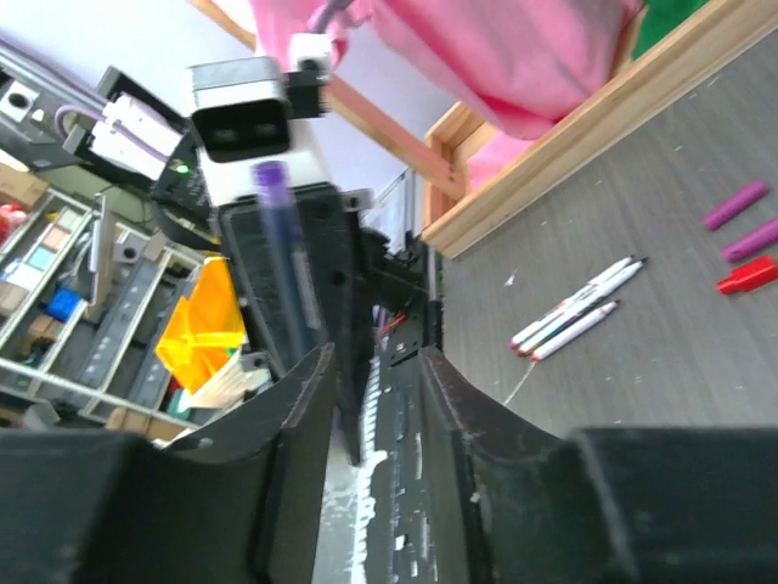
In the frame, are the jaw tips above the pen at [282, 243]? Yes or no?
no
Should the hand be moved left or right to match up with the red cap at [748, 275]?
right
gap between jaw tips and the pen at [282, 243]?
8 centimetres
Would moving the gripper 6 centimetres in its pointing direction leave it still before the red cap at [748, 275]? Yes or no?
yes
